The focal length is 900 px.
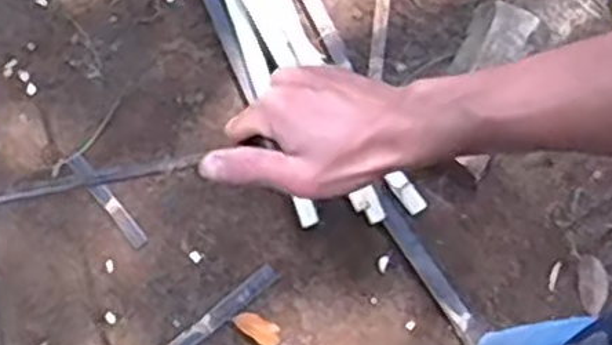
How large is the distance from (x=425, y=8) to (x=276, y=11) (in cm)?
26.7

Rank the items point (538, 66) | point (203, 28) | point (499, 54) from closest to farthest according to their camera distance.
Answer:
point (538, 66) → point (499, 54) → point (203, 28)

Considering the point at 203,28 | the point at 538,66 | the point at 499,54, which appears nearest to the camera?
the point at 538,66

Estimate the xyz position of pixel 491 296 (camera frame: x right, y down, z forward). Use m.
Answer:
(0.310, 0.206, 1.499)

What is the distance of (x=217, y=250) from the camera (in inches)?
60.61

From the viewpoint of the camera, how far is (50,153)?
159.9 cm

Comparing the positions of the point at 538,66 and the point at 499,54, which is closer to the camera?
the point at 538,66

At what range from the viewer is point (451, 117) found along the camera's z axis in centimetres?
52.7

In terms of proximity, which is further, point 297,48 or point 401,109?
point 297,48

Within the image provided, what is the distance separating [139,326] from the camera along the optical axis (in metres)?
1.50

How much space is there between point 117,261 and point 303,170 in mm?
1057

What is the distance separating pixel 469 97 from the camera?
52.7 centimetres

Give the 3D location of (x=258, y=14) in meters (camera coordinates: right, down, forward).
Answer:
(-0.083, -0.274, 1.579)

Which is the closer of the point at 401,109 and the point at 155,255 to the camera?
the point at 401,109

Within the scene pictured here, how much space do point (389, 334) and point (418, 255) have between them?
139mm

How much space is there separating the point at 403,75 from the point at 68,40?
608mm

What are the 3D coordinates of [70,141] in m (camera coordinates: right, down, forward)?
(-0.416, -0.055, 1.602)

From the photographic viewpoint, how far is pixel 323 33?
1647 millimetres

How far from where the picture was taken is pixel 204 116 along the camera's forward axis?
1.61 metres

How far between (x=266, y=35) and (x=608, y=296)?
2.363 ft

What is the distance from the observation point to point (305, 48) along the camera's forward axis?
158.7 cm

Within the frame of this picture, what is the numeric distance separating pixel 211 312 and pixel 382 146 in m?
1.02

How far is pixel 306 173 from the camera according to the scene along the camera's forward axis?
546mm
